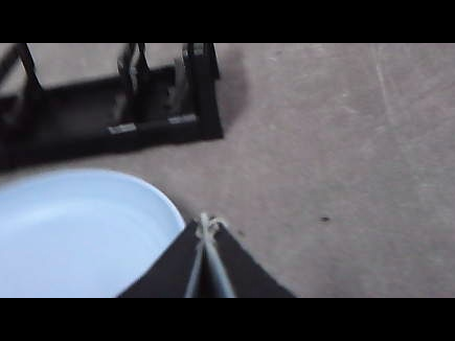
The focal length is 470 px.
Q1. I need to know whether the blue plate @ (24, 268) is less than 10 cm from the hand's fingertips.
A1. nope

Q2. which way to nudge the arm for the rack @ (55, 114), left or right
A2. left

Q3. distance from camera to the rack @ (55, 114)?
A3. 45.4 cm

